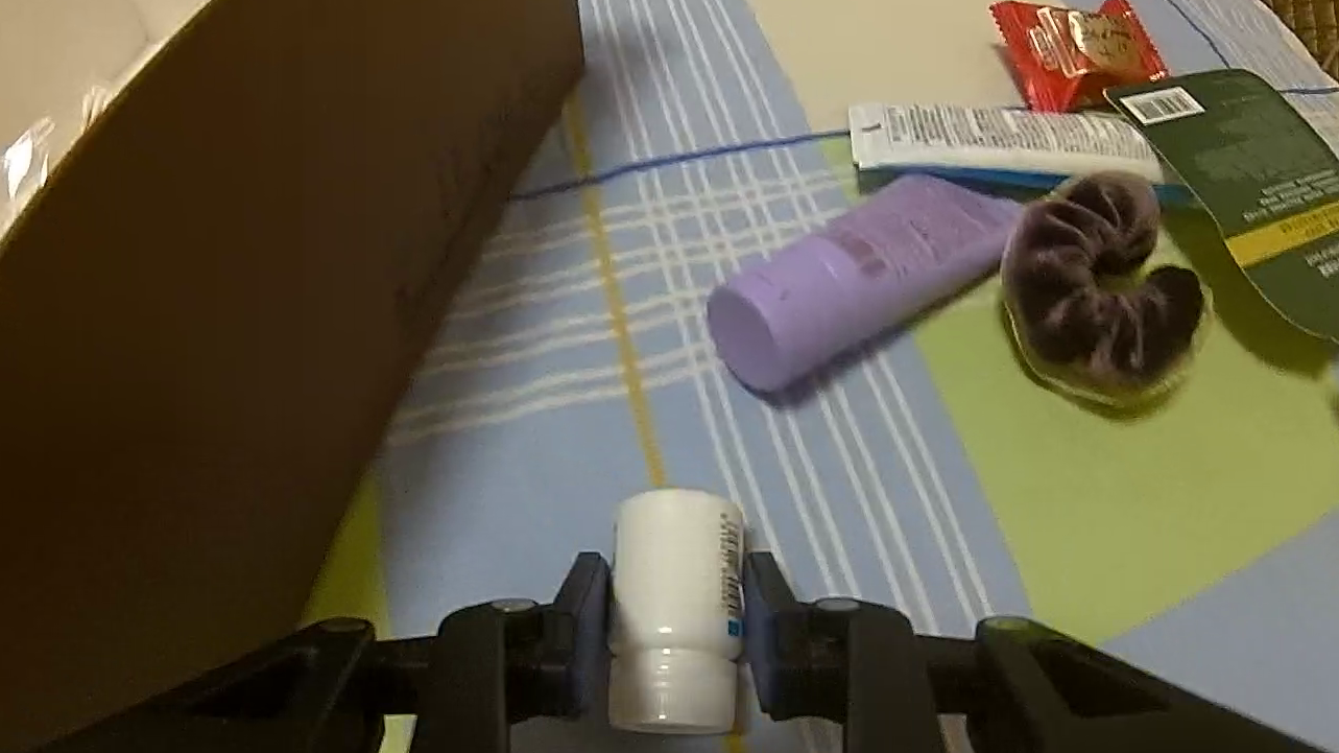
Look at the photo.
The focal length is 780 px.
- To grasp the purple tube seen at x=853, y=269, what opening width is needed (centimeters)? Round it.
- about 3 cm
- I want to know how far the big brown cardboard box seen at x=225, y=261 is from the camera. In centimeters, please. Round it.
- about 12 cm
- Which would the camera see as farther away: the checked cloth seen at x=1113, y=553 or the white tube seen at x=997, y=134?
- the white tube
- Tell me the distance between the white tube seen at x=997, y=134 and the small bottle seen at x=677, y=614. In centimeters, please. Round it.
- about 18 cm
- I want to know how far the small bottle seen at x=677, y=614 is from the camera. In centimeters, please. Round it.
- about 14 cm
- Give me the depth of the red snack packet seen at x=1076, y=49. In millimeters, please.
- about 239 mm
